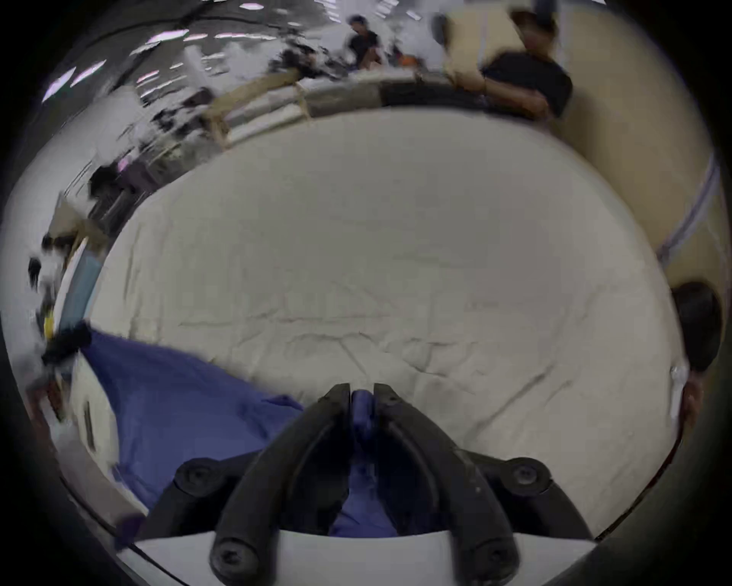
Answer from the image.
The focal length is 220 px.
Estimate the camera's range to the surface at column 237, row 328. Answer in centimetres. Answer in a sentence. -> The camera sees the surface at column 237, row 328 at a depth of 25cm.
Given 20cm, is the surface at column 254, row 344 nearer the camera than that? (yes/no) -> no
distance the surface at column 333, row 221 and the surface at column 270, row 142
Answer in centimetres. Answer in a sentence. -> The estimated distance from the surface at column 270, row 142 to the surface at column 333, row 221 is 52cm.
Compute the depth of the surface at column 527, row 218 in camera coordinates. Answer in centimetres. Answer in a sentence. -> The depth of the surface at column 527, row 218 is 28cm.
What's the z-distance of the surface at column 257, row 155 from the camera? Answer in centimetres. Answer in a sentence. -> The distance from the camera to the surface at column 257, row 155 is 51cm.
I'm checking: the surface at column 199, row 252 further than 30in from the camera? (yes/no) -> no
